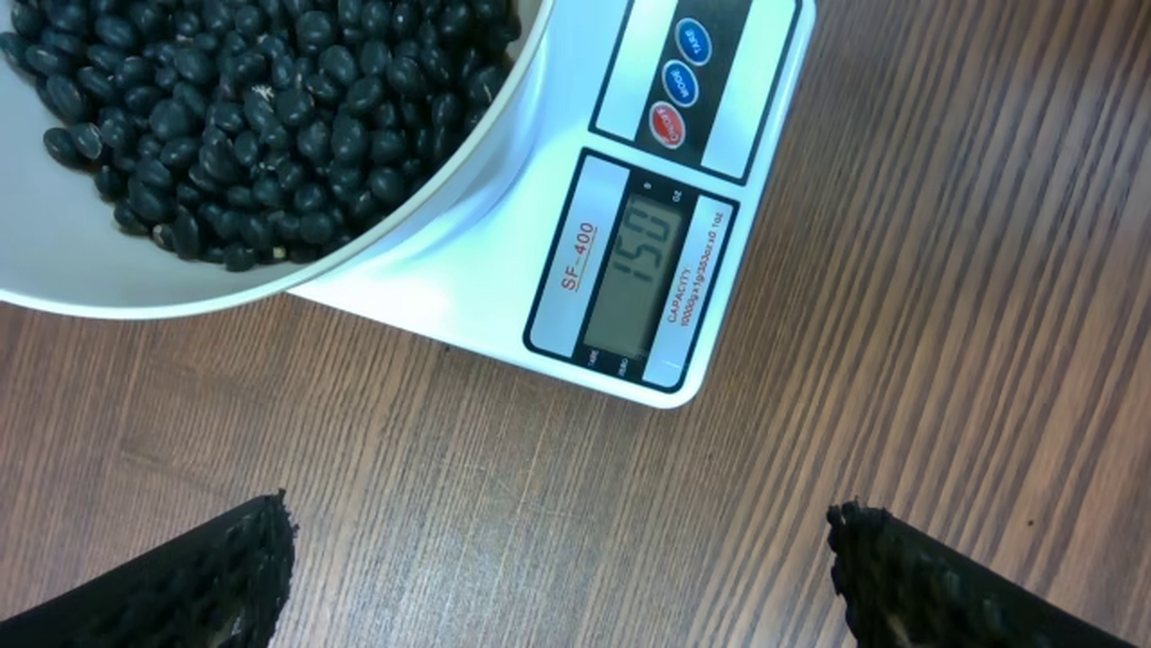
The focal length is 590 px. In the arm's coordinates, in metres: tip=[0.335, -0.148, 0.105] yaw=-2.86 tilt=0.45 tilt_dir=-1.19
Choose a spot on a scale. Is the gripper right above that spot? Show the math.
Scale: at (565, 276)
Spot straight below the gripper: (589, 418)
Error right in the image ~ -0.008 m
Error up in the image ~ 0.049 m
Image right, in the arm's axes = (cos(yaw), sin(yaw)) = (cos(-2.86), sin(-2.86)) = (-0.961, -0.278)
Image up, in the arm's axes = (-sin(yaw), cos(yaw)) = (0.278, -0.961)
Move = error right * image right + error up * image up = -0.008 * (-0.961, -0.278) + 0.049 * (0.278, -0.961) = (0.021, -0.045) m
Goal = tip + move = (0.335, -0.148) + (0.021, -0.045) = (0.356, -0.193) m
Length of the move = sqrt(0.021**2 + (-0.045)**2) = 0.050 m
Lined up (within 0.02 m)? 0.050 >= 0.02, so no
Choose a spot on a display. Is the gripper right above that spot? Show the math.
Display: at (641, 260)
Spot straight below the gripper: (589, 418)
Error right in the image ~ 0.017 m
Error up in the image ~ 0.055 m
Image right, in the arm's axes = (cos(yaw), sin(yaw)) = (cos(-2.86), sin(-2.86)) = (-0.961, -0.278)
Image up, in the arm's axes = (-sin(yaw), cos(yaw)) = (0.278, -0.961)
Move = error right * image right + error up * image up = 0.017 * (-0.961, -0.278) + 0.055 * (0.278, -0.961) = (-0.001, -0.058) m
Goal = tip + move = (0.335, -0.148) + (-0.001, -0.058) = (0.334, -0.206) m
Length of the move = sqrt((-0.001)**2 + (-0.058)**2) = 0.058 m
Lined up (within 0.02 m)? 0.058 >= 0.02, so no
